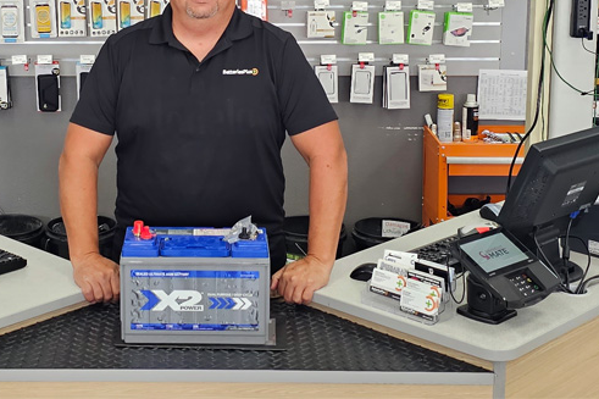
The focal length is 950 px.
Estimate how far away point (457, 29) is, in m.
4.828
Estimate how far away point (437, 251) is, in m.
2.910
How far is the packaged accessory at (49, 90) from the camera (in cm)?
487.5
